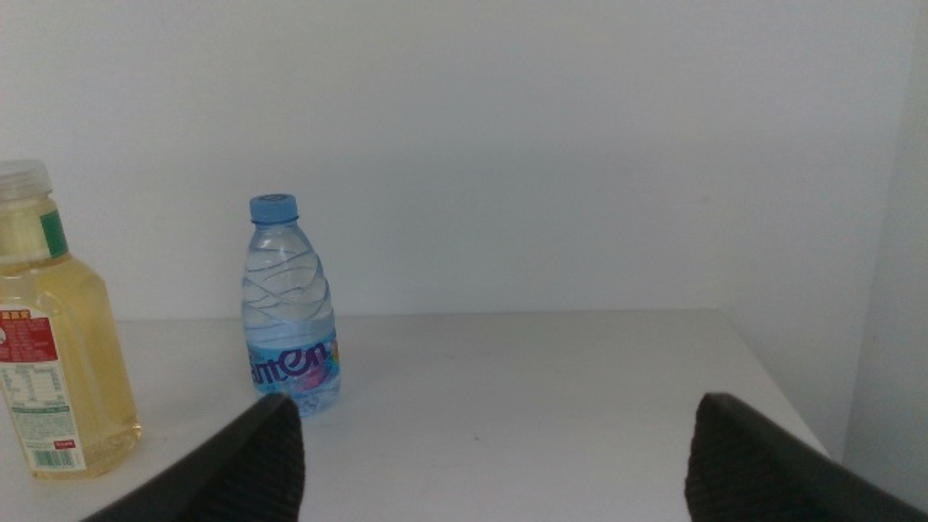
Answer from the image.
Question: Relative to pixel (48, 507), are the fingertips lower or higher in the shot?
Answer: Higher

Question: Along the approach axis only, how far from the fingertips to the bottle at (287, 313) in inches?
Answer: 12.7 inches

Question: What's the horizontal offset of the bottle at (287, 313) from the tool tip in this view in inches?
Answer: Left by 5.2 inches

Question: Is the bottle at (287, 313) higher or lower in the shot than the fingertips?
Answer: Higher

